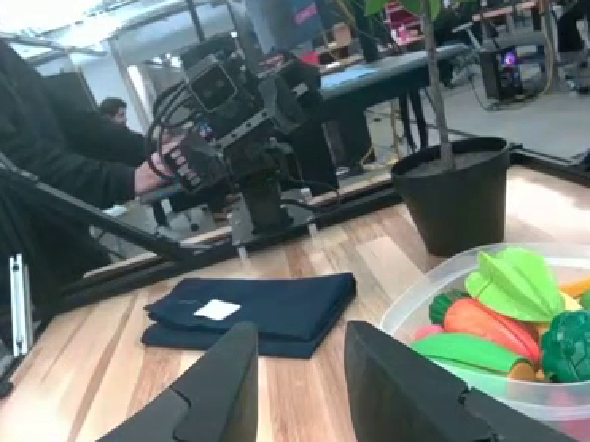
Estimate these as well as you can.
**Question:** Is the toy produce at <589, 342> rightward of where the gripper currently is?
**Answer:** Yes

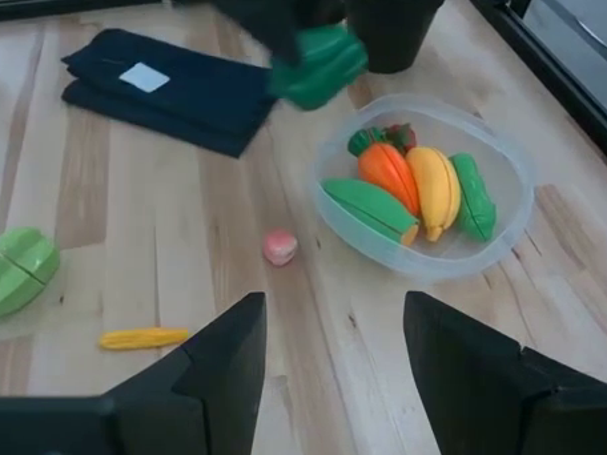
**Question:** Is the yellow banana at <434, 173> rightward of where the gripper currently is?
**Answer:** Yes

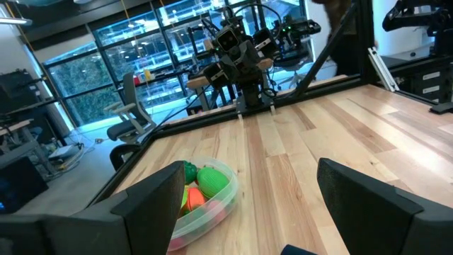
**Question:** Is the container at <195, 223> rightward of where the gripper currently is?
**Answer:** No

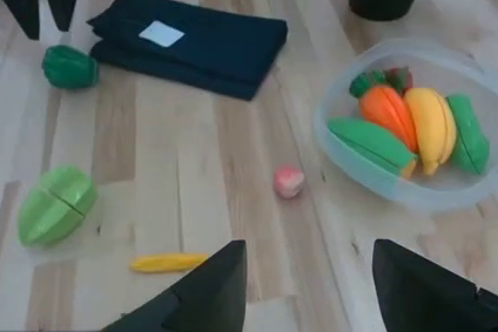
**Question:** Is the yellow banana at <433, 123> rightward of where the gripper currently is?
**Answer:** Yes

